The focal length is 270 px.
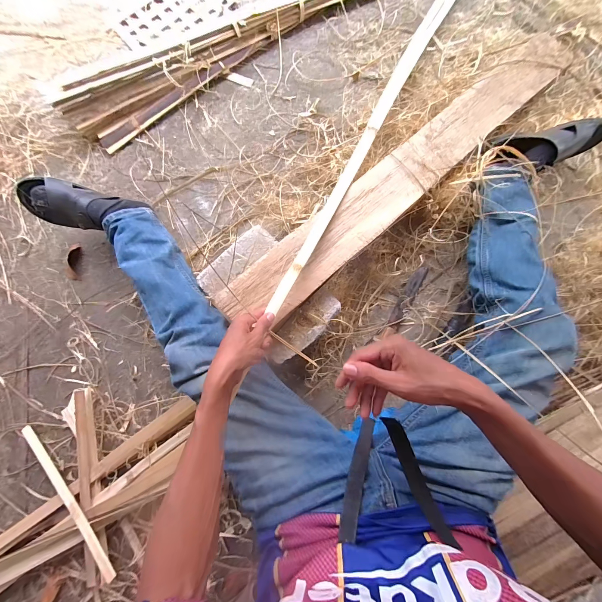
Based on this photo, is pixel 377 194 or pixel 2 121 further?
pixel 2 121

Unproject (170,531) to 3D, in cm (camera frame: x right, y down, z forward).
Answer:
(-14.0, 24.7, 29.3)

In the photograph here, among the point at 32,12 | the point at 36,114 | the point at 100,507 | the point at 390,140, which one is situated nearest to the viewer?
the point at 100,507

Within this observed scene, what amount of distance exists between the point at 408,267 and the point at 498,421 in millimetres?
459

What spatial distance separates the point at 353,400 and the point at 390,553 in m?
0.159

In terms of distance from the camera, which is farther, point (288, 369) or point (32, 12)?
point (32, 12)

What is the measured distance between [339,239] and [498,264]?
0.323m

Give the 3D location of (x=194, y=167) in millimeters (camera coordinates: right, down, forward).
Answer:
(-297, -371, 762)

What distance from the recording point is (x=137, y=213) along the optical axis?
2.096ft

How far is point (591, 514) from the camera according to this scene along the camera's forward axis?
0.255 metres

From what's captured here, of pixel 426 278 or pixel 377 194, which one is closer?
pixel 377 194

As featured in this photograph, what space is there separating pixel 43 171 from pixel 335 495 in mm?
1082

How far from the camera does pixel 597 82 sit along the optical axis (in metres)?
0.721

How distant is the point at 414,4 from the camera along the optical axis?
0.821m

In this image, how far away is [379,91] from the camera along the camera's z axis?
744mm

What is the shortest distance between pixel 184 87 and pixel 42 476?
3.441 ft

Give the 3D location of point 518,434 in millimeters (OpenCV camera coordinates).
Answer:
(219, 135, 275)

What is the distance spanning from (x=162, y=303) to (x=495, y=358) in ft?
2.073

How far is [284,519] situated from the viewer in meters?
0.400

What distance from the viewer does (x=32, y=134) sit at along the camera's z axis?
2.544 feet

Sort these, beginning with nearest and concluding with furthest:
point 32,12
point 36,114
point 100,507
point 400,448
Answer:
1. point 400,448
2. point 100,507
3. point 36,114
4. point 32,12

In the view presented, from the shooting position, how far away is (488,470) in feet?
1.319

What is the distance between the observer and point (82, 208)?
2.037 feet
